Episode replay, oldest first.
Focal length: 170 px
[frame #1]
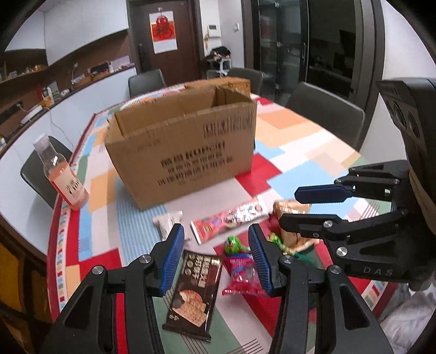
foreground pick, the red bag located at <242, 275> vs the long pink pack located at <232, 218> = the red bag
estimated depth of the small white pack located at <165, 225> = 236 mm
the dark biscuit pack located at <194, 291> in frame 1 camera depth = 177 mm
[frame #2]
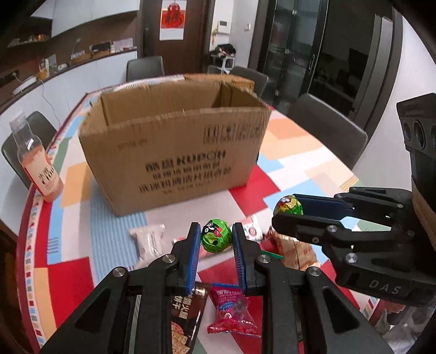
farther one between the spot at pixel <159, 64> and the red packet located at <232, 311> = the spot at pixel <159, 64>
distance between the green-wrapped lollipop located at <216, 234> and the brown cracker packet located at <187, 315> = 114 mm
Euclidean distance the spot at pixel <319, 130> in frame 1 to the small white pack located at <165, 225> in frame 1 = 540 mm
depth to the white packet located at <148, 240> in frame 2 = 188 mm
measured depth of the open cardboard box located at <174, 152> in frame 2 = 183 mm
